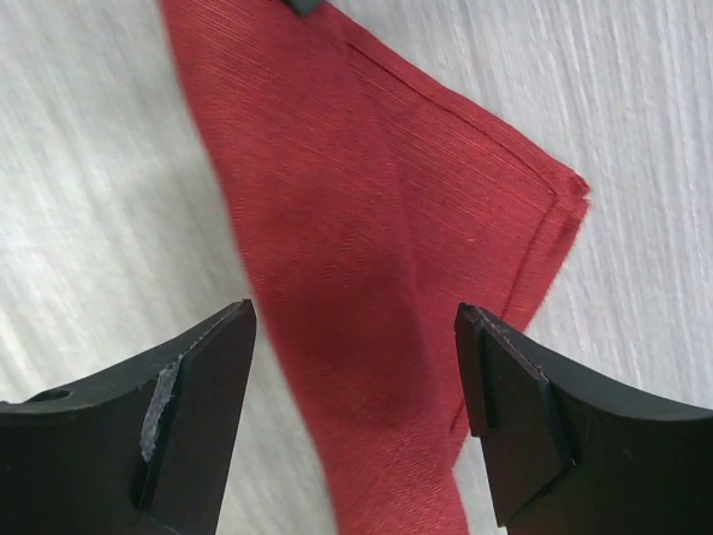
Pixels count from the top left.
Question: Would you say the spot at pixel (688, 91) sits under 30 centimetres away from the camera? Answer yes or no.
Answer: yes

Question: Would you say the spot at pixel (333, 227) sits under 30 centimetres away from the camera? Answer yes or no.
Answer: yes

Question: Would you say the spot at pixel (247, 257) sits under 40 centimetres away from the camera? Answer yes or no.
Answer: yes

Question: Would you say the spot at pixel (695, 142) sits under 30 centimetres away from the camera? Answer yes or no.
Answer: yes

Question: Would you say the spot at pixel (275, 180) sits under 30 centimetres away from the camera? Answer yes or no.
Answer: yes

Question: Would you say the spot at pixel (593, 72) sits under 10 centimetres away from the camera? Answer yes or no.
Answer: no

